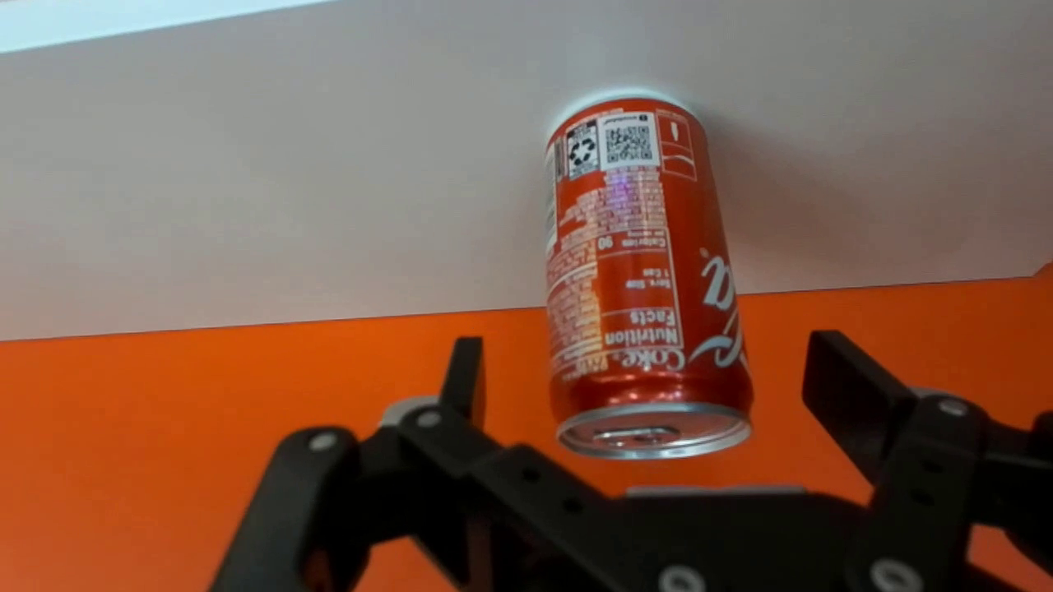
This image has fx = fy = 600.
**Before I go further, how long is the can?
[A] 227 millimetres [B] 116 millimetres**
B

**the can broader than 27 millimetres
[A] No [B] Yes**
B

